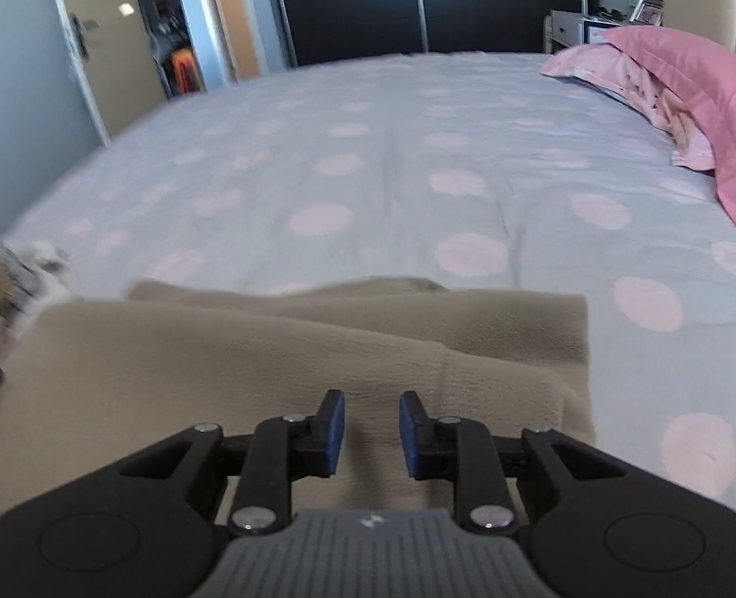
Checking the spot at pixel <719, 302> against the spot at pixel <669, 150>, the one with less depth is the spot at pixel <719, 302>.
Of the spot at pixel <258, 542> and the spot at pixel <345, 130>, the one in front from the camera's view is the spot at pixel <258, 542>.
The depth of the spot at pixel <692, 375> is 23.5 cm.
